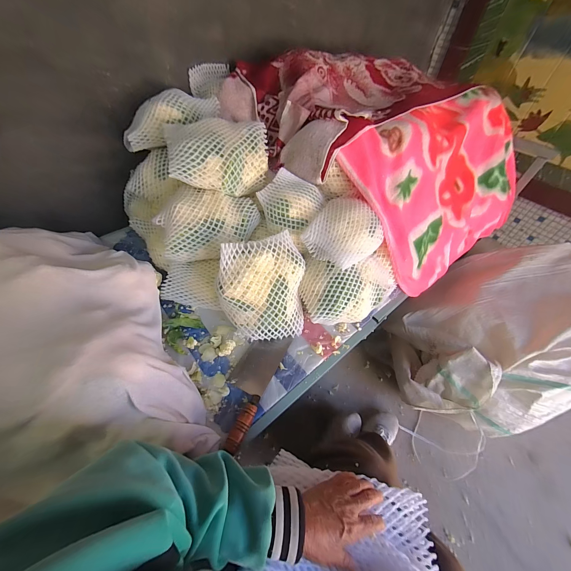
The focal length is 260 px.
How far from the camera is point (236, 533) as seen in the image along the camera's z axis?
287 millimetres

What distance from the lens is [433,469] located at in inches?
31.93

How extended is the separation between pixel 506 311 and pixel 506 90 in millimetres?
1211

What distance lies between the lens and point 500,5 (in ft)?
3.71

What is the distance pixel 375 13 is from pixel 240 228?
1.07 meters

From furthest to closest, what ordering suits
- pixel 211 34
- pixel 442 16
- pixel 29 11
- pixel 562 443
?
1. pixel 442 16
2. pixel 562 443
3. pixel 211 34
4. pixel 29 11

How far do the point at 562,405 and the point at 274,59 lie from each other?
1310mm

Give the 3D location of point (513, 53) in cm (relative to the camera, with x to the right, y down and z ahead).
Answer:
(105.1, -107.0, 117.8)

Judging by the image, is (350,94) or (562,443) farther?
(562,443)

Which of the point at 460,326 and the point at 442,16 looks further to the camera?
the point at 442,16

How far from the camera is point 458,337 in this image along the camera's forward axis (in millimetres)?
830

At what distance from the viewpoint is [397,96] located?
833mm

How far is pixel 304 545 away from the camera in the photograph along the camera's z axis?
0.31 metres

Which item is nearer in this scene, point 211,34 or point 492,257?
point 211,34

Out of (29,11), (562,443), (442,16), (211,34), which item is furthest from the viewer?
(442,16)

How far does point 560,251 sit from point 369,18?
44.15 inches

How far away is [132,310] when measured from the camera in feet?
1.70

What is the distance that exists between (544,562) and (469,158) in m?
1.17

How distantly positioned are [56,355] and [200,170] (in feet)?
1.47

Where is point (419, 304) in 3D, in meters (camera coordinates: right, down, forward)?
(0.526, 0.074, 1.006)

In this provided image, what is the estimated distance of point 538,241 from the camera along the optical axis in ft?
4.75

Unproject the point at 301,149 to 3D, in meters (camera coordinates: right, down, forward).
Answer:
(0.042, -0.356, 0.670)

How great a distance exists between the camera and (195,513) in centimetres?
27.3
